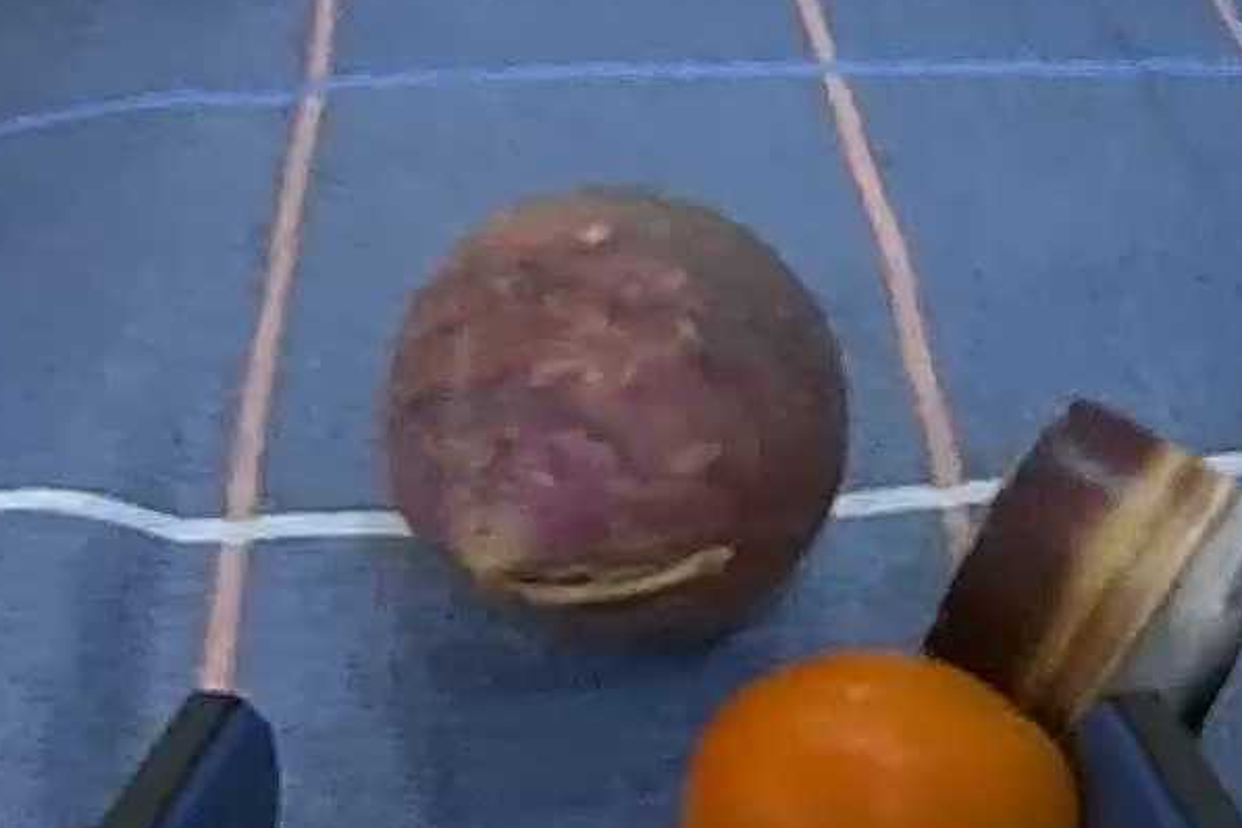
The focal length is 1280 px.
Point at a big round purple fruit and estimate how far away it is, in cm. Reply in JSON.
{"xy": [616, 415], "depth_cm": 11.6}
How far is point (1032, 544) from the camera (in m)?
0.122
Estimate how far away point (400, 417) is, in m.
0.127
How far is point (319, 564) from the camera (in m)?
0.149
